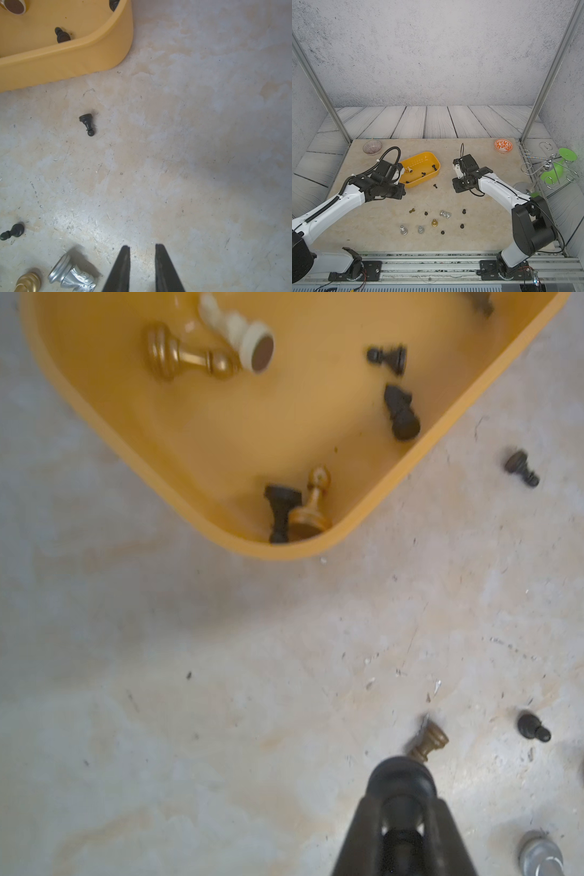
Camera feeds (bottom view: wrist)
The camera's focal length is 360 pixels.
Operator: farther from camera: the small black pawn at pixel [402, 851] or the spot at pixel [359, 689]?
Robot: the spot at pixel [359, 689]
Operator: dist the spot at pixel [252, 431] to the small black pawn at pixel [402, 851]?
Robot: 21.1 cm
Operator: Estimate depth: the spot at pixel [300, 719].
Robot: 21.7 cm
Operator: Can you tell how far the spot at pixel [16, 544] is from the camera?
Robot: 24.0 cm
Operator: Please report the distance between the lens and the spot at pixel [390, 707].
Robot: 21.2 cm
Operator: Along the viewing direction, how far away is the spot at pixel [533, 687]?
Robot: 20.3 cm
